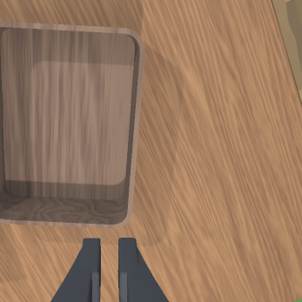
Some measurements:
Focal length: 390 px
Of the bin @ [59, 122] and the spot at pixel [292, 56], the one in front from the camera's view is the bin @ [59, 122].
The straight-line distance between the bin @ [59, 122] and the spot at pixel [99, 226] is 10 cm.
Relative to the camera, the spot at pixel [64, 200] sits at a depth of 36 cm.
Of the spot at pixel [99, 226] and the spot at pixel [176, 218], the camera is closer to the spot at pixel [99, 226].
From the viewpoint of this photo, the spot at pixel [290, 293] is 43 cm away.
